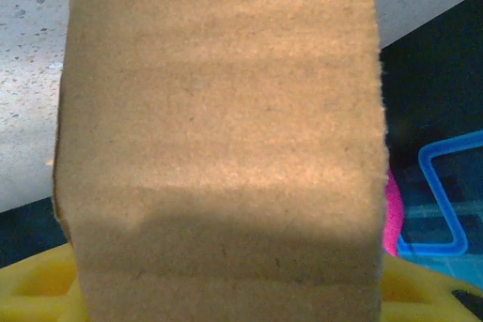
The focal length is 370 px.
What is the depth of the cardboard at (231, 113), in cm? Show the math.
True span ≈ 5.3 cm
Endpoints: (59, 113), (382, 113)
Apparent span = 382 − 59 = 323 px
Distance from the camera = focal length × true span / apparent span = 370 × 5.3 / 323 = 6.1 cm
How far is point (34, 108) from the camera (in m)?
0.24
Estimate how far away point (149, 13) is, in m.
0.06
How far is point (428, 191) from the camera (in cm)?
49.5
